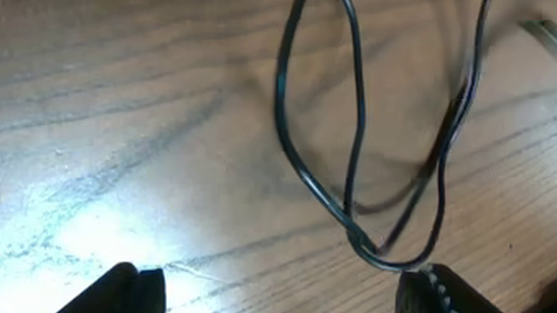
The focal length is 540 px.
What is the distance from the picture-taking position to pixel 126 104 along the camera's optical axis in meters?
0.21

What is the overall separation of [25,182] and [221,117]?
79 mm

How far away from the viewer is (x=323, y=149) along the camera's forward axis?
0.26 m

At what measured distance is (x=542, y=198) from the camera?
33.7cm

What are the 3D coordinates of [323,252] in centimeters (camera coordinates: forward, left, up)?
(26.8, -2.2, -4.7)

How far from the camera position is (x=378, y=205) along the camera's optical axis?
0.911 ft

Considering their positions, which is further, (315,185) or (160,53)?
(315,185)

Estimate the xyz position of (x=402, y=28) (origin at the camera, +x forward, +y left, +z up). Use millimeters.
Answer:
(261, -62, 64)

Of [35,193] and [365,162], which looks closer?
[35,193]

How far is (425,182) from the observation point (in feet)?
0.95

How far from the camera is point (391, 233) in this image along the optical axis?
0.938ft

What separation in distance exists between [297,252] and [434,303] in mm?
175

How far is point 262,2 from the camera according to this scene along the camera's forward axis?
0.736 feet

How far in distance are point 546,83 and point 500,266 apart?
0.11 meters

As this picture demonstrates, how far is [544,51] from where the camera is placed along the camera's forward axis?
0.31 m

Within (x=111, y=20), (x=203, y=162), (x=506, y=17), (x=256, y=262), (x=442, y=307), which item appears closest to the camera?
(x=442, y=307)

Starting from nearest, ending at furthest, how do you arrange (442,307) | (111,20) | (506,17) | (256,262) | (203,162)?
(442,307)
(111,20)
(203,162)
(256,262)
(506,17)

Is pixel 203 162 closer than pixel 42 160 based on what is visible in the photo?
No

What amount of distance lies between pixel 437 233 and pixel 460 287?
22.6 cm

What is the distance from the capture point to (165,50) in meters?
0.21

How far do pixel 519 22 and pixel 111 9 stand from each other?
22.4 centimetres

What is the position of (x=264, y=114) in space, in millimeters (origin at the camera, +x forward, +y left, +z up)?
(237, 6, 19)

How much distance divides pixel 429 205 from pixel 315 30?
11.9cm
